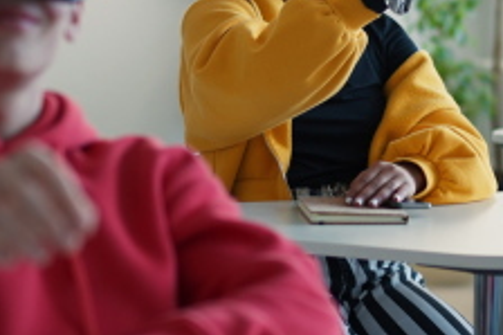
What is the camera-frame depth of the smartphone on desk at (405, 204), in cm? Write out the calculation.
Edge pixels: (379, 205), (432, 205)
Real span parallel to the image plane ≈ 7.7 cm
Span in pixels = 432 - 379 = 53 px
Focal length ≈ 1580 px
Distance = focal length * real span / span in pixels = 1580 * 7.7 / 53 = 229.5 cm
